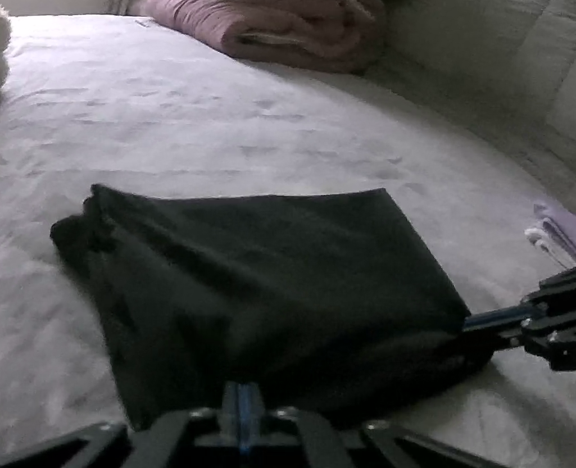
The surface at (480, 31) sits 36.7 inches from the camera.
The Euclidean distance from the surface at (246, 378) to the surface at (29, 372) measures 3.7 inches.
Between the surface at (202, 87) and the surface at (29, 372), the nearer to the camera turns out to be the surface at (29, 372).
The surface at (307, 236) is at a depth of 10.3 inches.
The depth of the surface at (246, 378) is 6.5 inches.
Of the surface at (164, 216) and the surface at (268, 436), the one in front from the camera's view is the surface at (268, 436).
